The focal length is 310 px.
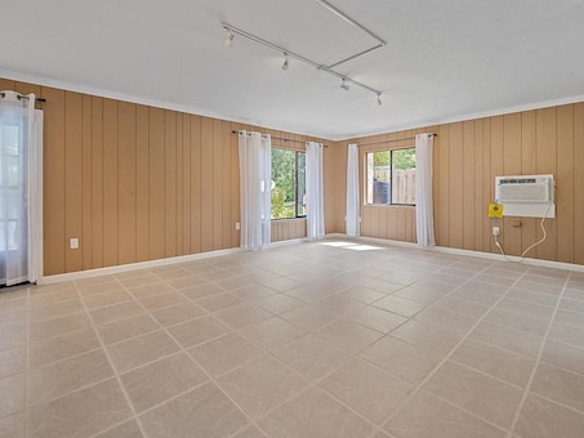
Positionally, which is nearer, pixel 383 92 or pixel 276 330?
pixel 276 330

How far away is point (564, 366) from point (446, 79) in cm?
296

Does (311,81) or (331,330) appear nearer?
(331,330)

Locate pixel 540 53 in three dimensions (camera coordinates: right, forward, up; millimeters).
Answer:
(2341, 2817, 1566)

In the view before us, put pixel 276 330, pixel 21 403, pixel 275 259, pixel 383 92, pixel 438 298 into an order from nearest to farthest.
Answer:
pixel 21 403 → pixel 276 330 → pixel 438 298 → pixel 383 92 → pixel 275 259

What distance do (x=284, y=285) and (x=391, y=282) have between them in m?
1.26

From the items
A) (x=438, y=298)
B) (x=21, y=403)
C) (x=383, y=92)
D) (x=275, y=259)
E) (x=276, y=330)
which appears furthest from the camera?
(x=275, y=259)

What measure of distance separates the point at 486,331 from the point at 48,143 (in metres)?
4.86

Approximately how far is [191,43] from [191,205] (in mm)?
2762

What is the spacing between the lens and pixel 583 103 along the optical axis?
4045mm

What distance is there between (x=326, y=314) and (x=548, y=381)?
1.49 metres

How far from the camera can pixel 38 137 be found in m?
3.46

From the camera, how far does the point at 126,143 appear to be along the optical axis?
13.7ft

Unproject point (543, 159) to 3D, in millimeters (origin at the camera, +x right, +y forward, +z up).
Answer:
(3632, 4430, 881)

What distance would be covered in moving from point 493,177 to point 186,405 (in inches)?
206

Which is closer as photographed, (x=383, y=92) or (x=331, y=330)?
(x=331, y=330)

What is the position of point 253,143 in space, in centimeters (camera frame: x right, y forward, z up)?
(-70, 552, 139)

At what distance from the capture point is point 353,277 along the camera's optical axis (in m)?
3.94

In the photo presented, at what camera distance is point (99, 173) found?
3.98 m

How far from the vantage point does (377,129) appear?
6234 millimetres

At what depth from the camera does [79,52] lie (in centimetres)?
281

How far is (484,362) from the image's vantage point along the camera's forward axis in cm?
202

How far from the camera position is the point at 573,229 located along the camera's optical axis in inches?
168
